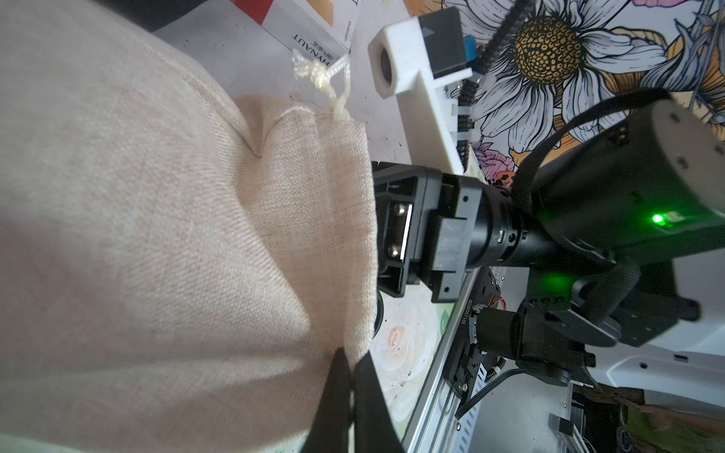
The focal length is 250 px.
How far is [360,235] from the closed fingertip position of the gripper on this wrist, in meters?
0.045

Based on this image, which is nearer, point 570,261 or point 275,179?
point 275,179

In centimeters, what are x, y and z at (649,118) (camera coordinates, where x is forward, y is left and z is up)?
(11.7, -13.6, 4.4)

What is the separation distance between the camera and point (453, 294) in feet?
0.461

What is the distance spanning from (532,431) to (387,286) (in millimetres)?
638

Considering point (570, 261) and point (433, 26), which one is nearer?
point (433, 26)

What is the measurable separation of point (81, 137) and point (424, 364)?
37.5 centimetres

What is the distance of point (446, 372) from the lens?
0.357m

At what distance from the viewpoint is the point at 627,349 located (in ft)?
0.865

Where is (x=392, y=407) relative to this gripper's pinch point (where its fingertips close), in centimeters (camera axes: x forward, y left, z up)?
(19.7, -4.3, -15.3)

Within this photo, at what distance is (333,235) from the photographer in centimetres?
10.3

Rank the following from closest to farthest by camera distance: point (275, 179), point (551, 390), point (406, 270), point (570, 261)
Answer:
1. point (275, 179)
2. point (406, 270)
3. point (570, 261)
4. point (551, 390)

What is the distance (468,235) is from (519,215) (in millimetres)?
67

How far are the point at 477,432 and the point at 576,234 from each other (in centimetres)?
39.9

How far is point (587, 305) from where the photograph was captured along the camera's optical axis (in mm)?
176

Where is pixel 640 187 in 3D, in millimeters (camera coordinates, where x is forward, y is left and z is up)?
(116, -131, 13)

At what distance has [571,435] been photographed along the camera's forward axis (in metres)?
0.610

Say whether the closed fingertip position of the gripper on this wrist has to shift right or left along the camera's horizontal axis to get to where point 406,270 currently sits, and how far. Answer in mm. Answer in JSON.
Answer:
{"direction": "right", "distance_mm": 27}

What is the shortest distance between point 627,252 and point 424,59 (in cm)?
16.2

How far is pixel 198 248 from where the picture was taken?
0.070 meters

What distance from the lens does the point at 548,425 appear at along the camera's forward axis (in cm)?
57.6

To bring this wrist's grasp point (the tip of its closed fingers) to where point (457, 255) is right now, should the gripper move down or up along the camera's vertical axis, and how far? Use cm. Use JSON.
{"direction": "up", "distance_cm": 3.2}

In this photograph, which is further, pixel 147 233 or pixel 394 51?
pixel 394 51

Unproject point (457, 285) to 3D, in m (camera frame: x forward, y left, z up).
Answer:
(0.140, -0.057, -0.034)

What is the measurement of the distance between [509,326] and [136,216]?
0.421m

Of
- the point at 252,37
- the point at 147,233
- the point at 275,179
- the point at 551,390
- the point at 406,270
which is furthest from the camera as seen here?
the point at 551,390

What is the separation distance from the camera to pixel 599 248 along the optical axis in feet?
0.498
